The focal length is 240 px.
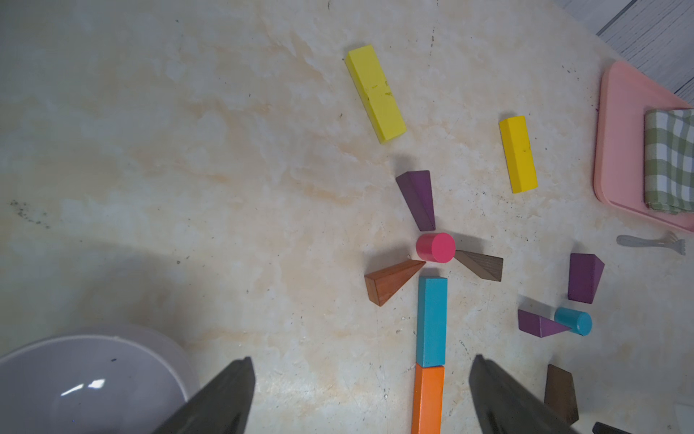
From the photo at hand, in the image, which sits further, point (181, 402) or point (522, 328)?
point (522, 328)

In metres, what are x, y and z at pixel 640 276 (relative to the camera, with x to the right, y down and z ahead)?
(0.484, 0.073, 0.411)

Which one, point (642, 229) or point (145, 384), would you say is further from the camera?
point (642, 229)

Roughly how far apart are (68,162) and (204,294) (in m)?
0.14

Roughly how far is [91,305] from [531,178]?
463 millimetres

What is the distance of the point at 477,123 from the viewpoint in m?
0.31

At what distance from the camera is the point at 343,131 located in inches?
9.93

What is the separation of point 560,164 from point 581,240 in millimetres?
112

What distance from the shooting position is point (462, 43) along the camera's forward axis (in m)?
0.30

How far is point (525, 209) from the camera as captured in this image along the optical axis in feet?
1.08

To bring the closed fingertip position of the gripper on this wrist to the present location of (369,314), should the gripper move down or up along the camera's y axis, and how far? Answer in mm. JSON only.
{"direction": "down", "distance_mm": 33}

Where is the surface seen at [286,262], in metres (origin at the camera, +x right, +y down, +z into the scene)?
(-0.065, 0.029, 0.231)

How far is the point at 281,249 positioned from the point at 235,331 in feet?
0.25

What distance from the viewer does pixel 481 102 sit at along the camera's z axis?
0.31m

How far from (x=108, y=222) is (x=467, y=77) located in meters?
0.39

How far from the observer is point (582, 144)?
0.37 meters

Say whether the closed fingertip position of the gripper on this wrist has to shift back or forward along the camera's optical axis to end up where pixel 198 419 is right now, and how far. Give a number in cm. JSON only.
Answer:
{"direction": "back", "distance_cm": 3.3}

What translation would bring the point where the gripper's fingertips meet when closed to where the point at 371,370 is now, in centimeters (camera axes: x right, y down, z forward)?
(1.6, 8.8, 16.0)

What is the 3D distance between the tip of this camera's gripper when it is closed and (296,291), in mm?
149

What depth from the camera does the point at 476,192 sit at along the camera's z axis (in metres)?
0.30

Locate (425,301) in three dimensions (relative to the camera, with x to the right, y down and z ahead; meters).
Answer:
(0.076, 0.072, 0.262)

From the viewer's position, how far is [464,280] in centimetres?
29.6

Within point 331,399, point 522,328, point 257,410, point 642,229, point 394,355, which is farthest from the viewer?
point 642,229

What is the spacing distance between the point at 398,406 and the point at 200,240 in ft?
0.84

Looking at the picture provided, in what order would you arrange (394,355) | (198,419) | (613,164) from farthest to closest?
(613,164) > (394,355) > (198,419)

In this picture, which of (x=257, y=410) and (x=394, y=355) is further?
(x=394, y=355)

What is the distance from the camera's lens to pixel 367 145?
0.26 m
